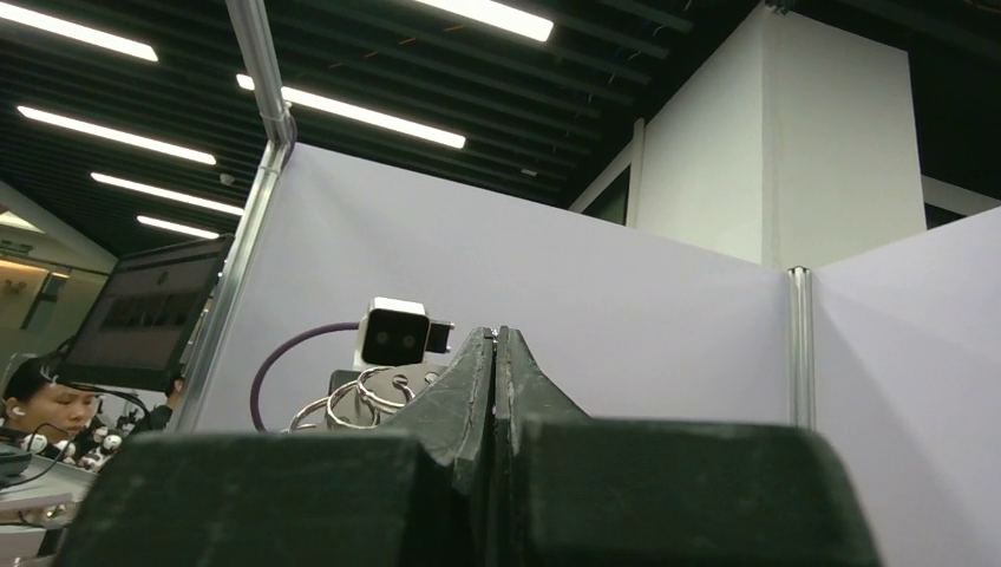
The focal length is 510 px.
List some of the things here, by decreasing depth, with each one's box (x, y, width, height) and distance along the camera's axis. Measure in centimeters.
black computer monitor: [58, 236, 175, 155], 64.8 cm
small black camera: [360, 298, 72, 68], 34.1 cm

